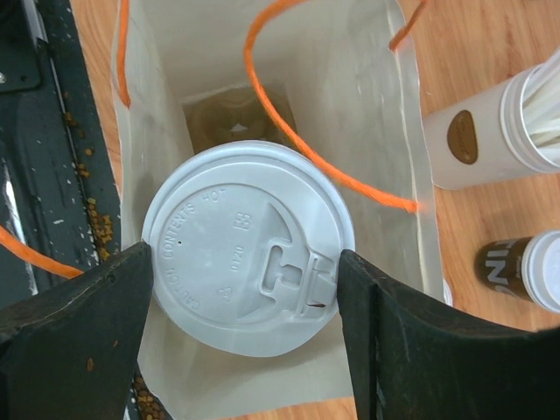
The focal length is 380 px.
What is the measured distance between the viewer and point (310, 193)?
142mm

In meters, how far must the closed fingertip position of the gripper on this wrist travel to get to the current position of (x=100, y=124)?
0.318

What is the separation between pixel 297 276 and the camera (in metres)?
0.146

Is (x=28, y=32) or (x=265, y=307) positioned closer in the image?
(x=265, y=307)

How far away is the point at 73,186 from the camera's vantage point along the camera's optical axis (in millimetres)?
373

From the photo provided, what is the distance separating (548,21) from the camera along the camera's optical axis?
577mm

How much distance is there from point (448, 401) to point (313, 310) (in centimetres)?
8.4

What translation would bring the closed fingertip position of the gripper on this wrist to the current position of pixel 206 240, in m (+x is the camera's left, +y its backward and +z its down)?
(0.014, 0.005, -0.006)

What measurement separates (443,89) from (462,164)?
0.141 m

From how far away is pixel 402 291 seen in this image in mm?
98

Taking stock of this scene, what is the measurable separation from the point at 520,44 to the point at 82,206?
0.628 m

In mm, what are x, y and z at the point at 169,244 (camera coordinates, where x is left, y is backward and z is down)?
(43, -143, 13)

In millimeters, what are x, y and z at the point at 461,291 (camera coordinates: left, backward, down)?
(-234, -498, 106)

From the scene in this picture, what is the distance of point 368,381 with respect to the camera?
4.03 inches

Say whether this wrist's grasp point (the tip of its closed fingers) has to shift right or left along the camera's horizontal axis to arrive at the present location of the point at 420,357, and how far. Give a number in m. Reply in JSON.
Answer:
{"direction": "right", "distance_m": 0.040}

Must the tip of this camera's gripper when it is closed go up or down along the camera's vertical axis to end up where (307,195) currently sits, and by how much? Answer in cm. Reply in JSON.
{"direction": "up", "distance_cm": 2.3}

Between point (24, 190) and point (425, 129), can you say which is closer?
point (24, 190)

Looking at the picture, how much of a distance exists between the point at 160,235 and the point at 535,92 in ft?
1.207

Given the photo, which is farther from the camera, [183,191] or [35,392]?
[183,191]

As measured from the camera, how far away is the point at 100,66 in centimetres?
39.1

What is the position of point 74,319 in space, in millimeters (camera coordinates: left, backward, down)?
(47, -83, 25)

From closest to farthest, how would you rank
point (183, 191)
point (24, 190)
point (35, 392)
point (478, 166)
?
point (35, 392), point (183, 191), point (24, 190), point (478, 166)

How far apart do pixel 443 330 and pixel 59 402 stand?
79 mm

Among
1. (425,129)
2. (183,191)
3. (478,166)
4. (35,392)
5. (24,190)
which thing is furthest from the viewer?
(425,129)

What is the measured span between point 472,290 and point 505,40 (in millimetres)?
359

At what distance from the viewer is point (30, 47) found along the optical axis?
36.5cm

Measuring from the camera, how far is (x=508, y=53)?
1.812ft
